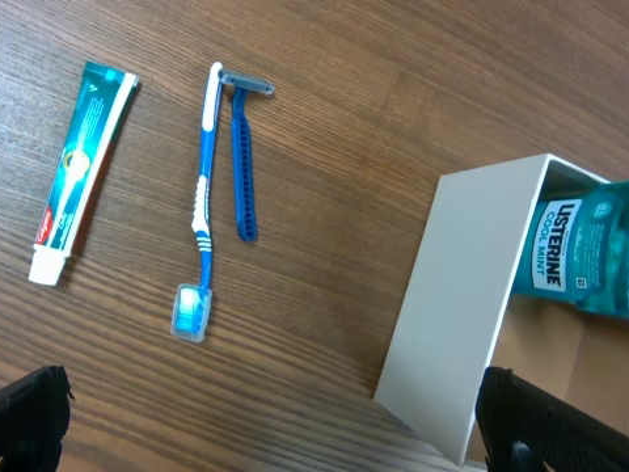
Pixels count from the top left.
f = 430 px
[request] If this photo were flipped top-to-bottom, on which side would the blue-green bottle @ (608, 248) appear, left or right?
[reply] Right
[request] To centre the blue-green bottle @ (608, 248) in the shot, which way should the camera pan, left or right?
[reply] Right
